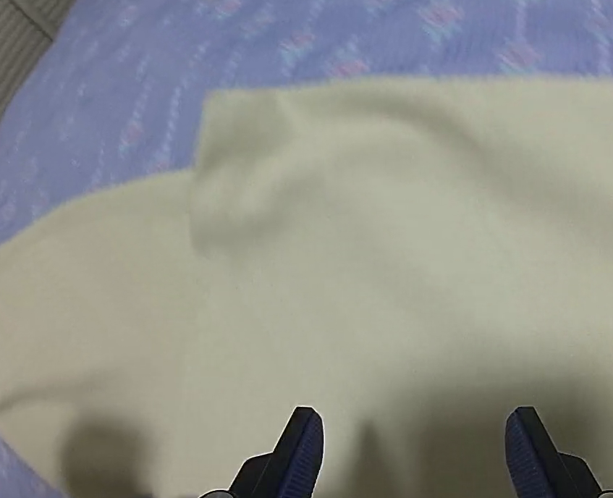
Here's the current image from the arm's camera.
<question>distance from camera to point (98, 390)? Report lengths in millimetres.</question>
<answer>248 millimetres</answer>
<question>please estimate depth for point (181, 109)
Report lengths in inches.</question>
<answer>12.5 inches</answer>
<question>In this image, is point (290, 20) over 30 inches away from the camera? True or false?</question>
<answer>False</answer>
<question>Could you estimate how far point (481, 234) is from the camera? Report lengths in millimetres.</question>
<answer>177 millimetres</answer>
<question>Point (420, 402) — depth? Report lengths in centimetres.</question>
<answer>16.3 centimetres</answer>
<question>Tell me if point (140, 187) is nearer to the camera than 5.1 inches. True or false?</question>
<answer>False</answer>
